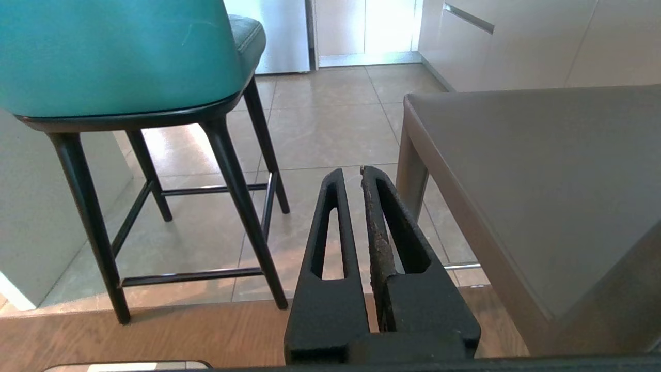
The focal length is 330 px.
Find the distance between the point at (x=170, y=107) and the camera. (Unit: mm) Depth: 516 mm.
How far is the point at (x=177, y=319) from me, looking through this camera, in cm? The depth is 84.8 cm.
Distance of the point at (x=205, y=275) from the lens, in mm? Maybe 789 mm.
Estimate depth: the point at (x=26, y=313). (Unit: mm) Looks like 866 mm.
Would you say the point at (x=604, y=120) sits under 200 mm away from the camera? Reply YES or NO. NO
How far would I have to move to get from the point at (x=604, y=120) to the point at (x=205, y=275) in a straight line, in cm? 79.4 cm or so.
